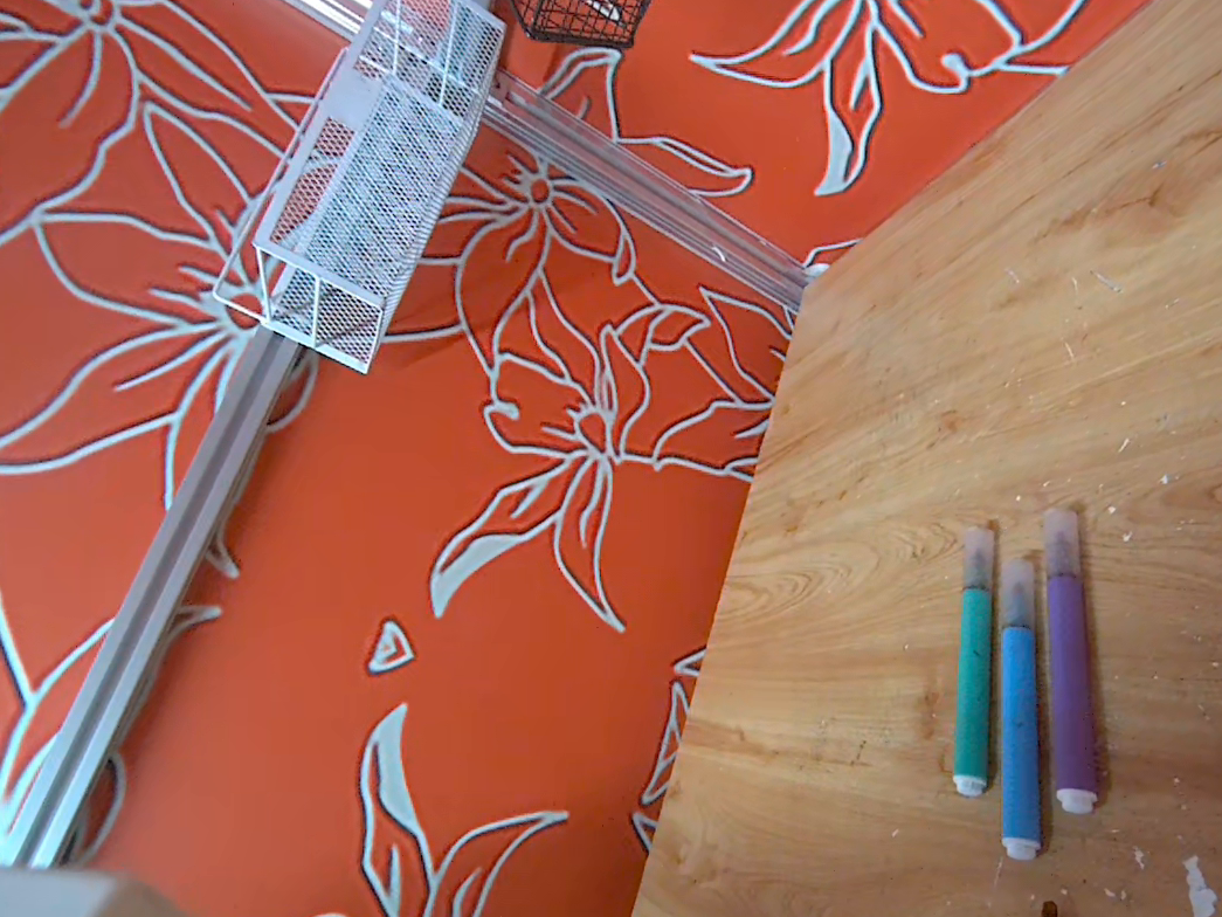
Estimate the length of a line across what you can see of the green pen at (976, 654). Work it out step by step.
True span: about 13.6 cm
Edges: (970, 796), (982, 527)
Apparent span = sqrt((982 - 970)^2 + (796 - 527)^2) = 269 px
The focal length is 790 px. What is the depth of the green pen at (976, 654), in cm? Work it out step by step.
Depth = focal length * true span / apparent span = 790 * 13.6 / 269 = 39.9 cm
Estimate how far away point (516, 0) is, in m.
0.640
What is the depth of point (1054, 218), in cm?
49.5
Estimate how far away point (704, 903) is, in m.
0.564
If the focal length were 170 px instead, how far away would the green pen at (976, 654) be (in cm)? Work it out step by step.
Depth = focal length * true span / apparent span = 170 * 13.6 / 269 = 8.6 cm
